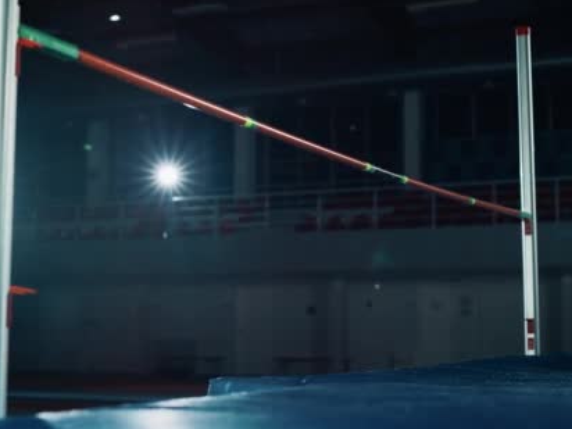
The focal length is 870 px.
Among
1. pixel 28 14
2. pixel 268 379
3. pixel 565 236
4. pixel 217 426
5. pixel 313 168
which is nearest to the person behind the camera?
pixel 217 426

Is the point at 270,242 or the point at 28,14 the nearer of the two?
the point at 28,14

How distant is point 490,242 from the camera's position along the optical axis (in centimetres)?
1240

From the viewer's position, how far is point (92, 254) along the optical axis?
14.3m

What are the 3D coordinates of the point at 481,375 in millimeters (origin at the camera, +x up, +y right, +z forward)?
(-557, 674, 3044)

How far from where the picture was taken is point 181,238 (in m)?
13.8

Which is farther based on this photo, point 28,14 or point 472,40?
point 472,40

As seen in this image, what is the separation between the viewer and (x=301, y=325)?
46.1 feet

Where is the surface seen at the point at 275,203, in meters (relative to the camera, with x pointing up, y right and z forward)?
(0.20, -0.19, 15.68)

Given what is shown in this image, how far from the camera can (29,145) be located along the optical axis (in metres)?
17.7

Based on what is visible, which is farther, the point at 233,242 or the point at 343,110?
the point at 343,110

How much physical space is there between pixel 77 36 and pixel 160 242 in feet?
11.3

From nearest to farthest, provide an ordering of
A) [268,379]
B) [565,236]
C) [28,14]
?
[268,379] < [28,14] < [565,236]

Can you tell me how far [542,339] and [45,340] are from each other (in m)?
8.58

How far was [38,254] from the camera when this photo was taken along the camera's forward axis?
1456 centimetres

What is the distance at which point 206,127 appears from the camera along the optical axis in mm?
16847

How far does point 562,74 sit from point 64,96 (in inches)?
302

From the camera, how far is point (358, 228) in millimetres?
13453

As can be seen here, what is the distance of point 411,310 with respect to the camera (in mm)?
13481

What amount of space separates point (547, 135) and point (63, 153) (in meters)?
9.23

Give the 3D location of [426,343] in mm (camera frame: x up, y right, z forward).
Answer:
(-1973, 2151, 13419)

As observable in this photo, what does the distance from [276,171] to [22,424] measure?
591 inches

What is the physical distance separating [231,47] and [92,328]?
5615 mm
